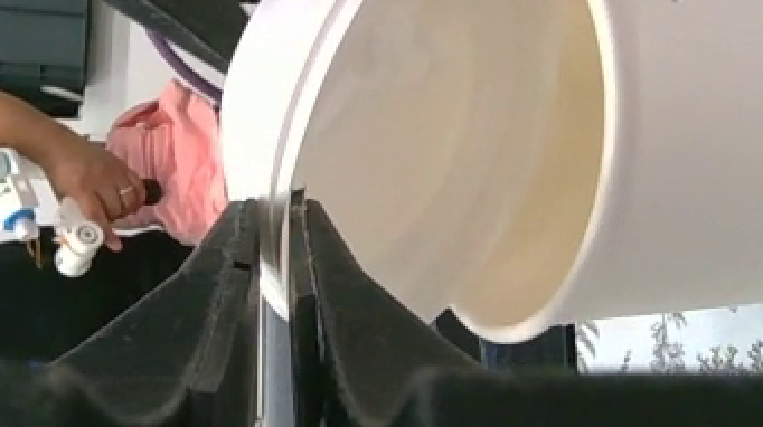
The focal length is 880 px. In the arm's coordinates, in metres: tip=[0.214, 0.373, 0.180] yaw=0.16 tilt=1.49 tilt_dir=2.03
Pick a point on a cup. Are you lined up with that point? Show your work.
Cup: at (752, 139)
Where the gripper would land if lowered vertically: (732, 248)
Error right in the picture ≈ 0.019 m
Error up in the picture ≈ 0.015 m
Picture right, in the arm's axes = (cos(yaw), sin(yaw)) = (cos(0.16), sin(0.16)) = (0.987, 0.159)
Picture up, in the arm's axes = (-sin(yaw), cos(yaw)) = (-0.159, 0.987)
Move = error right × picture right + error up × picture up = 0.019 × (0.987, 0.159) + 0.015 × (-0.159, 0.987) = (0.016, 0.018) m
Target = tip + move = (0.214, 0.373) + (0.016, 0.018) = (0.230, 0.391) m
Distance to move = √(0.016² + 0.018²) = 0.024 m
Lined up (within 0.02 m)? 0.024 ≥ 0.02, so no
